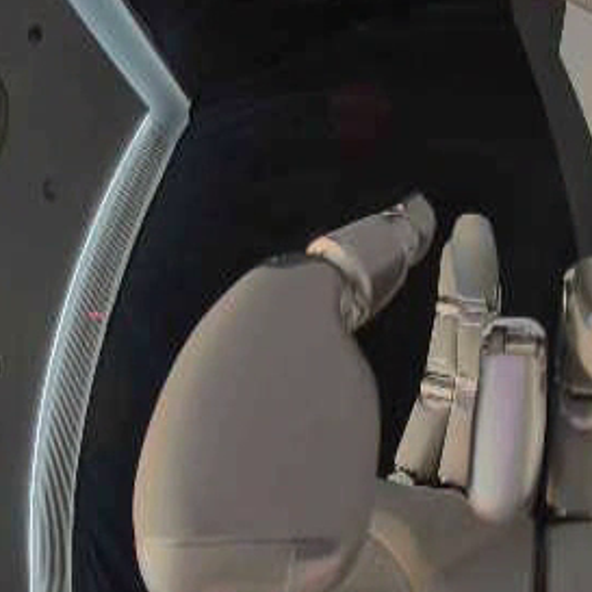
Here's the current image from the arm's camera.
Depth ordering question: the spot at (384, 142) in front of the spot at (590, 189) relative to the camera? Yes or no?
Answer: No
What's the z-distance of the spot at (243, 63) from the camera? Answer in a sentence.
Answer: The z-distance from the camera to the spot at (243, 63) is 1313 millimetres.
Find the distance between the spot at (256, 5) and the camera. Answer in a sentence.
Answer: Relative to the camera, the spot at (256, 5) sits at a depth of 1048 millimetres.
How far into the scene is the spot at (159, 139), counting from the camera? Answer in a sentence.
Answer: The estimated depth of the spot at (159, 139) from the camera is 1361 millimetres.
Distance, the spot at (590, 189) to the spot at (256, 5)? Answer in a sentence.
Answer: In the real scene, the spot at (590, 189) and the spot at (256, 5) are separated by 1330 millimetres, point to point.
